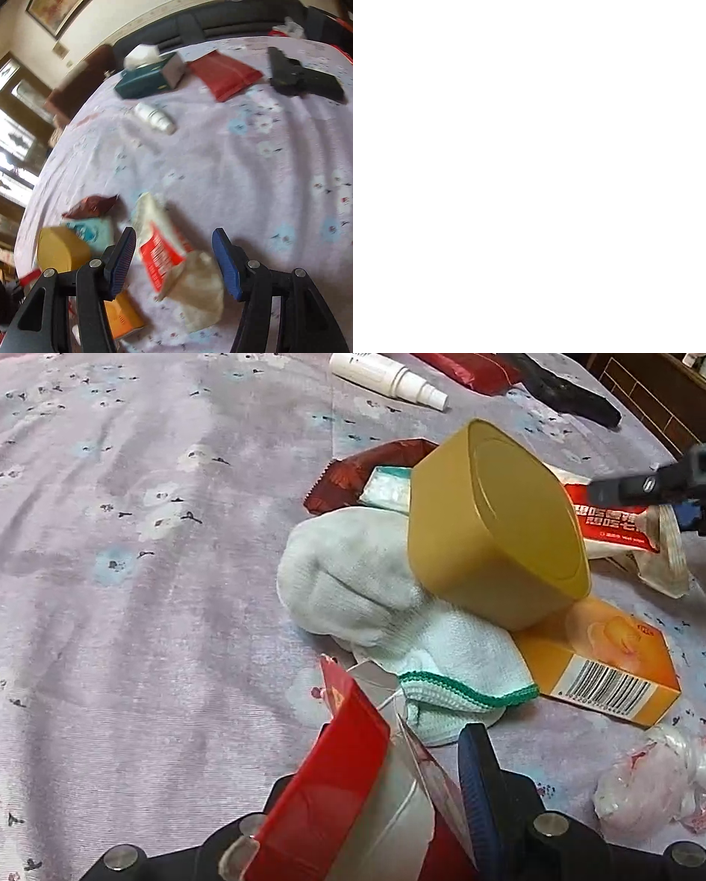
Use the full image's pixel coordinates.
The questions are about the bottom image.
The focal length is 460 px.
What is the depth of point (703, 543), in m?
0.345
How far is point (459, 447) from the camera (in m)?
0.141
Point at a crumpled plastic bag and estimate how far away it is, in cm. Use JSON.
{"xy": [691, 779], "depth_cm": 14.4}
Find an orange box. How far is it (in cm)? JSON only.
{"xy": [609, 661], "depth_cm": 17.4}
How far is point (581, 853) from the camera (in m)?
0.068
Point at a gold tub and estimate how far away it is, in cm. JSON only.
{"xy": [497, 526], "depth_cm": 13.1}
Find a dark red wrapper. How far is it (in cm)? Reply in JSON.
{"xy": [362, 470], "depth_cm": 17.9}
